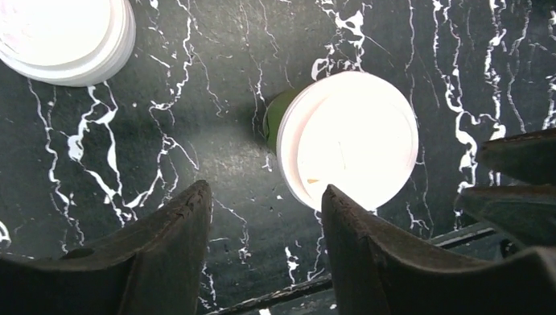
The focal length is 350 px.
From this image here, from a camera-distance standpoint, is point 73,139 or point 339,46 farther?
point 339,46

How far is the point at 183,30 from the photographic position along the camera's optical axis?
27.7cm

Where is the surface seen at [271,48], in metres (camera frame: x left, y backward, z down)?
(0.006, -0.299, -0.094)

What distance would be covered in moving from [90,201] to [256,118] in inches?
6.14

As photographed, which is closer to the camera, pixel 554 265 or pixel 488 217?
pixel 554 265

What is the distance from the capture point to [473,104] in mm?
368

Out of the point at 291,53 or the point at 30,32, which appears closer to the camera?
the point at 30,32

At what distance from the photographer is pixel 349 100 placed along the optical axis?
19.8 centimetres

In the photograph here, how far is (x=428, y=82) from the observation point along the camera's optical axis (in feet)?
1.14

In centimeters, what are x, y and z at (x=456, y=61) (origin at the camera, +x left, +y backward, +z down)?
(-18.1, -35.1, -9.7)

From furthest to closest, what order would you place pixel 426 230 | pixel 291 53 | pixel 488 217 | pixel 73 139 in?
pixel 426 230, pixel 291 53, pixel 73 139, pixel 488 217

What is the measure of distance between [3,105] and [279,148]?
21.8cm

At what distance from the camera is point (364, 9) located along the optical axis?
314 millimetres

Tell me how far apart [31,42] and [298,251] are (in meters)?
0.28

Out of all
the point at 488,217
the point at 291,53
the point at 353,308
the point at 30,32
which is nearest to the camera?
the point at 353,308

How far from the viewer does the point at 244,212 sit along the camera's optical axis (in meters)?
0.33

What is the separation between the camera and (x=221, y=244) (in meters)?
0.33

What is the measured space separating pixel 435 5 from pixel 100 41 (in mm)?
299

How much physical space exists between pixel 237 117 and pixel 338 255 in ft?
0.69

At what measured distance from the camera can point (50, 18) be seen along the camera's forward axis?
0.694 feet

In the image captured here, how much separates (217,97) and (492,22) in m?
0.29

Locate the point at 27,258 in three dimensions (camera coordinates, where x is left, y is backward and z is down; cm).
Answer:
(20.7, -28.2, 8.3)

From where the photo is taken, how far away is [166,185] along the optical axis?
0.986ft
